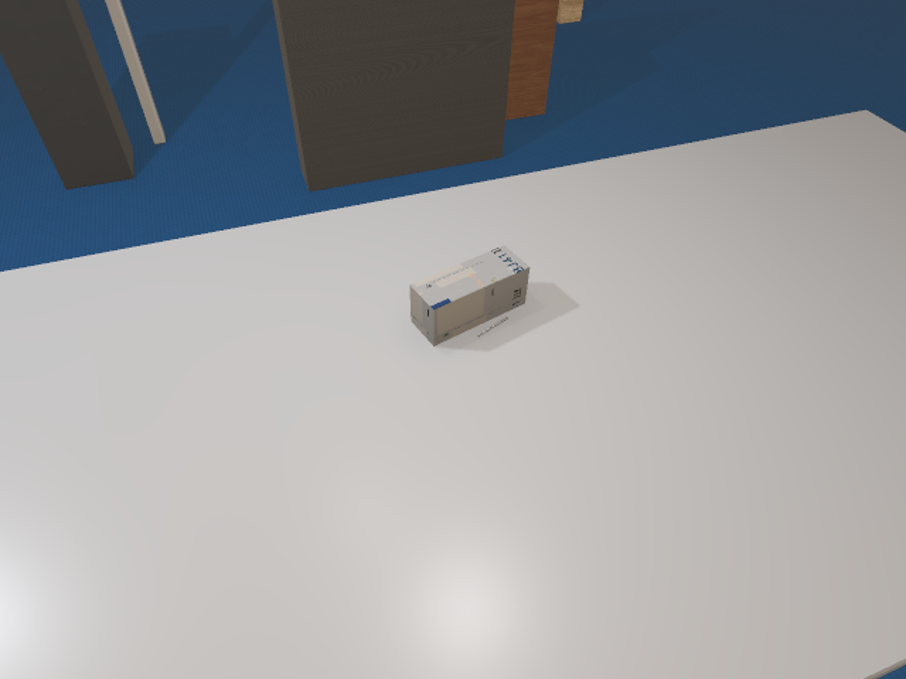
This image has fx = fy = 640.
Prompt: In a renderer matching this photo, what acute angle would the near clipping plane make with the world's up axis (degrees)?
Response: 46°.

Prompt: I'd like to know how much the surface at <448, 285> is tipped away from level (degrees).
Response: 0°.

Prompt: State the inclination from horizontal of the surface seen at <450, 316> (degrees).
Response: 90°.

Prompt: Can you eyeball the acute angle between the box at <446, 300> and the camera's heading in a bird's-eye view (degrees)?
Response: 55°.

